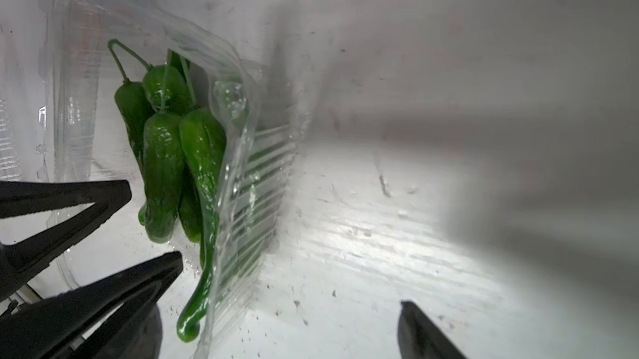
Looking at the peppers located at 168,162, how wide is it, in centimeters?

2.0 cm

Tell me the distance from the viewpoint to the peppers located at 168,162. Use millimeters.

144 mm

